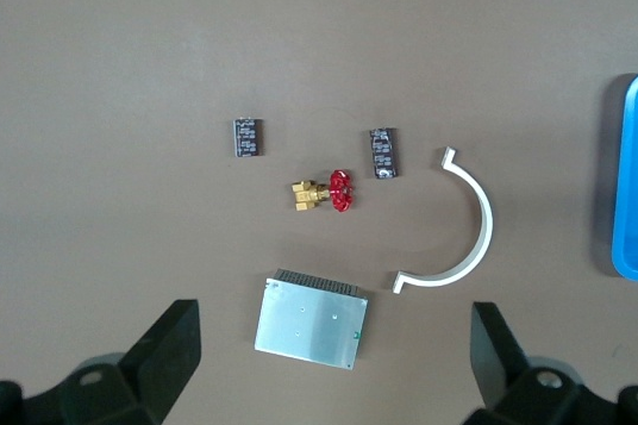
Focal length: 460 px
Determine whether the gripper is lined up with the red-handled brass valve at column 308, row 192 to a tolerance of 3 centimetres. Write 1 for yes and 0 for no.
0
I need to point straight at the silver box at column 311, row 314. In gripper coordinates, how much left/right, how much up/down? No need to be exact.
6 centimetres left, 18 centimetres down
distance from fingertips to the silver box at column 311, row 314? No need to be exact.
Approx. 44 centimetres
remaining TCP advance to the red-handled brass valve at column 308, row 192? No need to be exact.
Approx. 41 centimetres
